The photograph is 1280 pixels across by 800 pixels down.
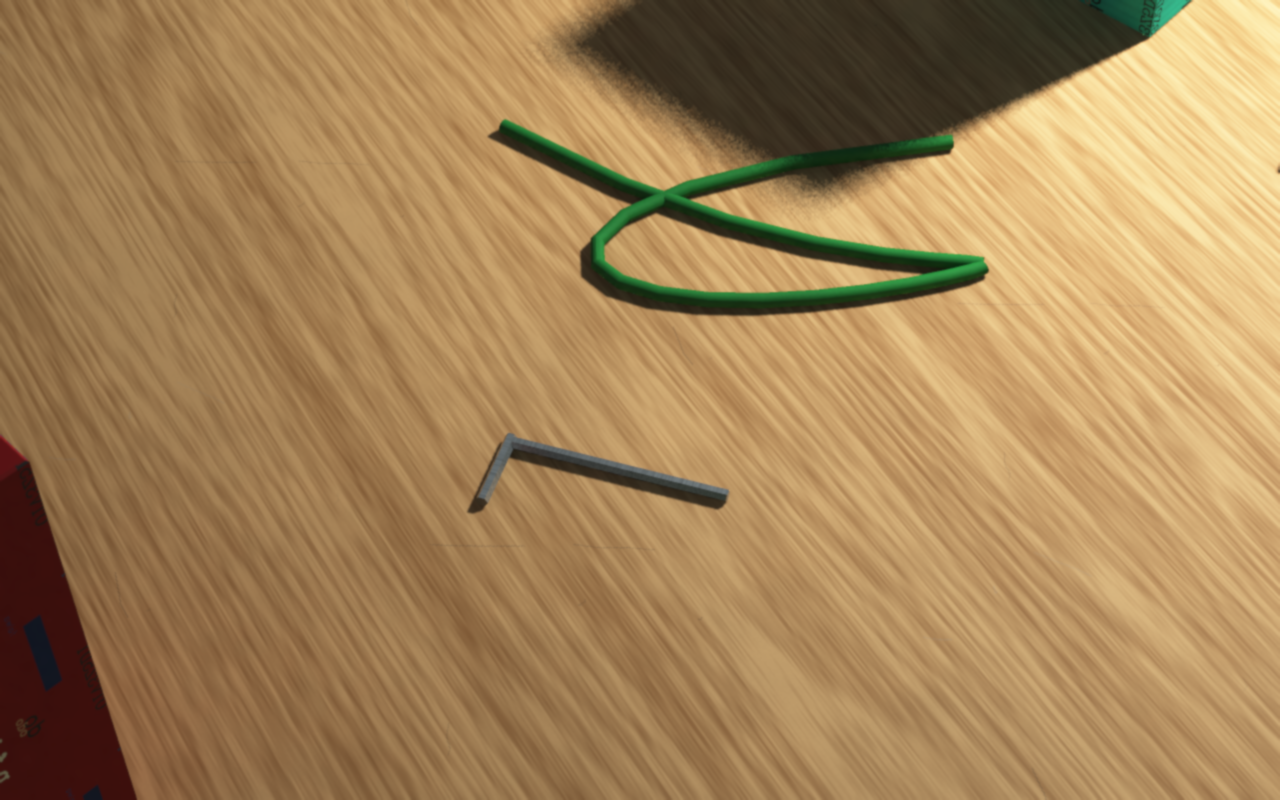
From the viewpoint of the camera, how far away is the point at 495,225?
862 millimetres

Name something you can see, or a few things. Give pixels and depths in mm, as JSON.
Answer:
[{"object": "hex key", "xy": [589, 463], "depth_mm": 784}]

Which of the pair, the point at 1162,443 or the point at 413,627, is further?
the point at 1162,443

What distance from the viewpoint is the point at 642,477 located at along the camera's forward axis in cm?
78.0

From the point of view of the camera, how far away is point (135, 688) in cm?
73.0

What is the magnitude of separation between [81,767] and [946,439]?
0.31m

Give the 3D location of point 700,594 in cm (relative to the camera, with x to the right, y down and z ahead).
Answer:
(1.9, 6.2, 75.3)

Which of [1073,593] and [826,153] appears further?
[826,153]

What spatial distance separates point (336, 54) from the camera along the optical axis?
3.032 ft

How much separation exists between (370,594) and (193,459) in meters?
0.09

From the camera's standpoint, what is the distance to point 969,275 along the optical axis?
839 mm

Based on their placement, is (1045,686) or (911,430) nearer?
(1045,686)

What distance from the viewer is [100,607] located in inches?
29.54

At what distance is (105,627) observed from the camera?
29.34 inches

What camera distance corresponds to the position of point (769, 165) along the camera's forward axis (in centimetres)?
87.4

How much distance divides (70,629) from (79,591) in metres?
0.15

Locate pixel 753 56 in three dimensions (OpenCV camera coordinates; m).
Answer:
(0.045, -0.135, 0.922)

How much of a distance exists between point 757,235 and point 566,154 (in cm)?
8.1
